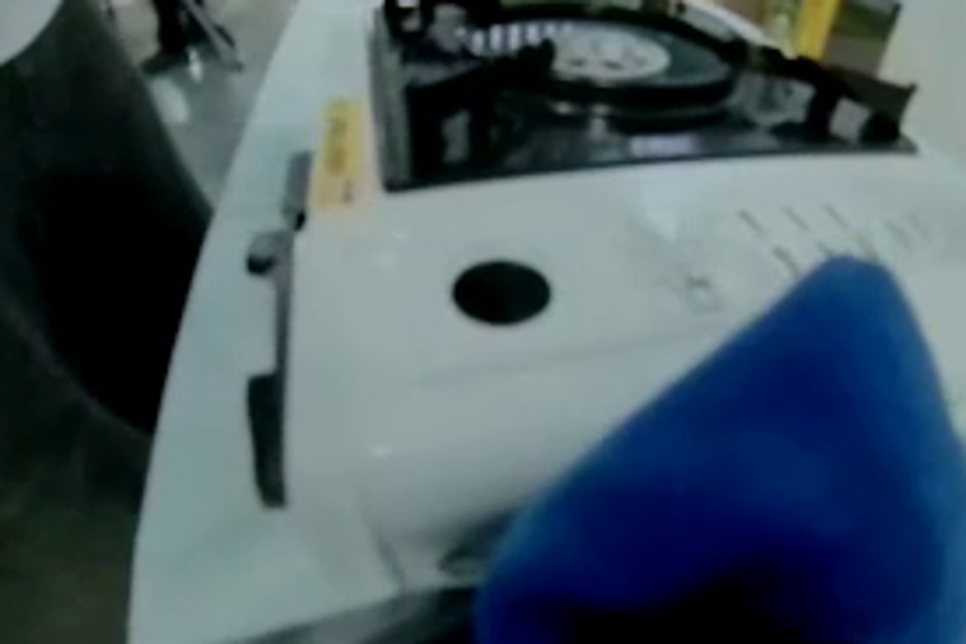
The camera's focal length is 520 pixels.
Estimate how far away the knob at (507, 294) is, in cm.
11.1
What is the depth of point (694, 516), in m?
0.083
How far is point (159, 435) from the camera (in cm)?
16.3
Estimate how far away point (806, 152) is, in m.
0.166
